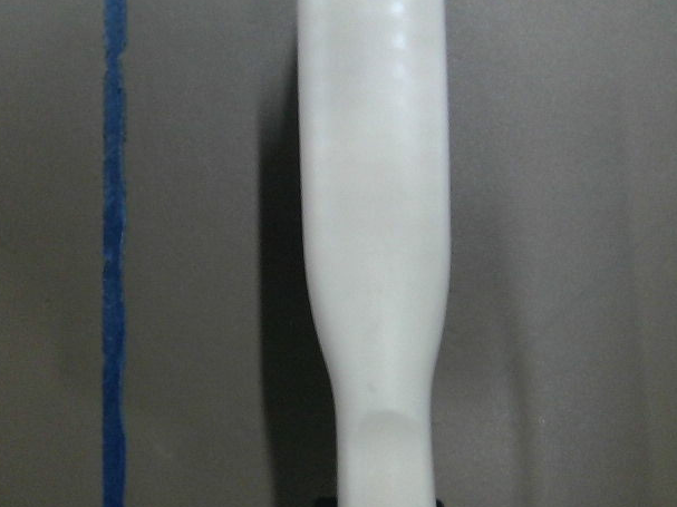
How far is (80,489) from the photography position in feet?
0.69

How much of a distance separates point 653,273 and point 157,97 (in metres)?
0.22

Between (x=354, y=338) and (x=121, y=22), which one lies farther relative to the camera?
(x=121, y=22)

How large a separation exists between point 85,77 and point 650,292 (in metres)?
0.25

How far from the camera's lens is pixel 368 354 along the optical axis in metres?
0.12

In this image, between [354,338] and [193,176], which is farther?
[193,176]

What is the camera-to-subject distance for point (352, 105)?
12.8cm

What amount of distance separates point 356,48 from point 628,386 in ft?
0.57

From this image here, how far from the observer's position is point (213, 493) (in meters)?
0.21

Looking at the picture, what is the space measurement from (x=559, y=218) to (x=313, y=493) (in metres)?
0.15

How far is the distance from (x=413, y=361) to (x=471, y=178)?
0.11 m

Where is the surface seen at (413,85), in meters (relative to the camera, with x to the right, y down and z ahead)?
(0.019, -0.042, 0.129)

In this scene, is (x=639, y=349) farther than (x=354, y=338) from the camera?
Yes

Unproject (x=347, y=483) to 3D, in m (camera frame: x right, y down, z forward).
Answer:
(0.002, 0.055, 0.124)

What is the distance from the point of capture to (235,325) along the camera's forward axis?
21.3cm

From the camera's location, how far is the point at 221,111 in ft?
0.70

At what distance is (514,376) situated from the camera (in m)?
0.21

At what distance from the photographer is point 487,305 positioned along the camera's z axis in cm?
21.2

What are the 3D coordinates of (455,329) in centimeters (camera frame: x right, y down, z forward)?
(4.8, 3.1, 21.1)

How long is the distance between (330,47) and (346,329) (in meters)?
0.07

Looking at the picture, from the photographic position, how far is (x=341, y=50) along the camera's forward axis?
13.0 centimetres
